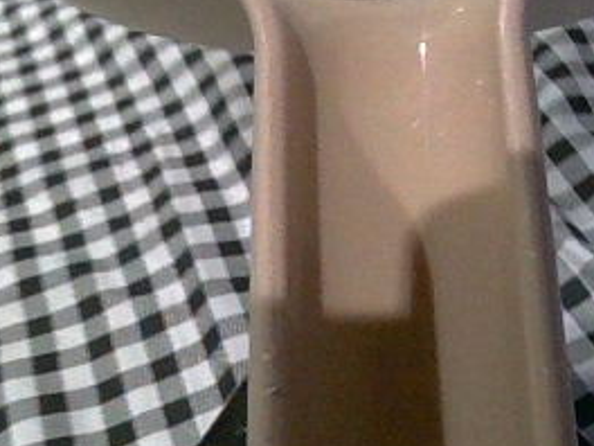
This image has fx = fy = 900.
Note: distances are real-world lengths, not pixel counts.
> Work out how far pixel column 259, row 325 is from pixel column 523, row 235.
Around 2.5 cm
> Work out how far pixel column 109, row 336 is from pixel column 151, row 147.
Around 11.3 cm
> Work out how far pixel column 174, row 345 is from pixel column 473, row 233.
Around 27.5 cm
